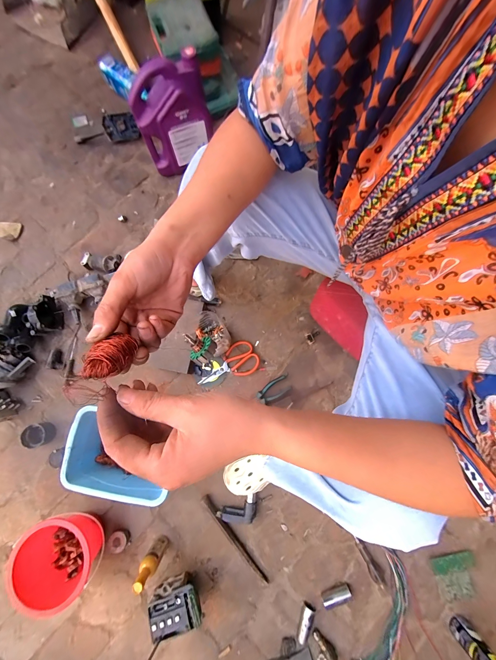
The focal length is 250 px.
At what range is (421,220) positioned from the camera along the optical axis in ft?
0.771

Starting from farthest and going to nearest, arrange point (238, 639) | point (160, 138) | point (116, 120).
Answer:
point (116, 120), point (160, 138), point (238, 639)

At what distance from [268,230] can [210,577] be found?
878 mm

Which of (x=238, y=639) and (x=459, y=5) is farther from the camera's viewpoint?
(x=238, y=639)

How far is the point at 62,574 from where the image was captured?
60.2 cm

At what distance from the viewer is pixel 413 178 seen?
22.3 cm

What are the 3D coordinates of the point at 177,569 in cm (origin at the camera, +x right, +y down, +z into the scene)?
(-18.7, 64.2, 65.7)

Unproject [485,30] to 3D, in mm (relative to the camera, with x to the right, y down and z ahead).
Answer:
(141, -178, 146)

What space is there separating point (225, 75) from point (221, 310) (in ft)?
2.807

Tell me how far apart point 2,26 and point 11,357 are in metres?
1.354

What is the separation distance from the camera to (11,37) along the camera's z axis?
0.969 m

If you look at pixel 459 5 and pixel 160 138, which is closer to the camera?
pixel 459 5

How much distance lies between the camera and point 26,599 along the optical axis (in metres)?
0.543

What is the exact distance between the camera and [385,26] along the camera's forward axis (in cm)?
18.2

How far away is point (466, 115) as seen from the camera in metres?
0.162

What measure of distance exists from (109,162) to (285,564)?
55.51 inches

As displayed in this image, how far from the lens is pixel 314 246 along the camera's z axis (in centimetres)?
45.0

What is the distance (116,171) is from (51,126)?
29.3 cm

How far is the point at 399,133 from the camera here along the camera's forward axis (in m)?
0.218

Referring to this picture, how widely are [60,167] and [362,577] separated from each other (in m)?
1.630

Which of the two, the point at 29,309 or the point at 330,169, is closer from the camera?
the point at 330,169

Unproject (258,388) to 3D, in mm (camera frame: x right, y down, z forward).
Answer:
(34, 183, 761)

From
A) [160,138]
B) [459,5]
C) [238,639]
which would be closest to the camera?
[459,5]
